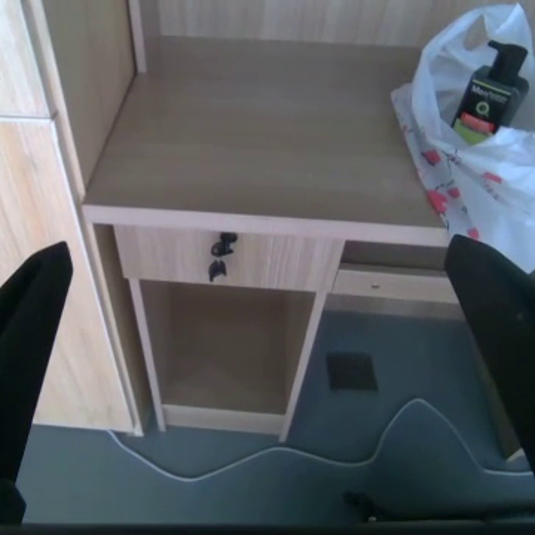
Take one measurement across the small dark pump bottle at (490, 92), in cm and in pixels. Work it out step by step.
Real size ≈ 6.2 cm
Opposite edges: (470, 82), (516, 106)
Size in the image = √((516 − 470)² + (106 − 82)²) = 52 px
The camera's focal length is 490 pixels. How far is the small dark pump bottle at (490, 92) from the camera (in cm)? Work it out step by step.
Distance = focal length × real size ÷ size in the image = 490 × 6.2 ÷ 52 = 58.4 cm
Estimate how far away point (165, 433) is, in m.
1.078
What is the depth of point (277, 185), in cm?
60.0
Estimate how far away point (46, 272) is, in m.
0.114
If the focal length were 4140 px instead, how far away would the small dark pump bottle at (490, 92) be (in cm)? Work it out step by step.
Distance = focal length × real size ÷ size in the image = 4140 × 6.2 ÷ 52 = 493.6 cm
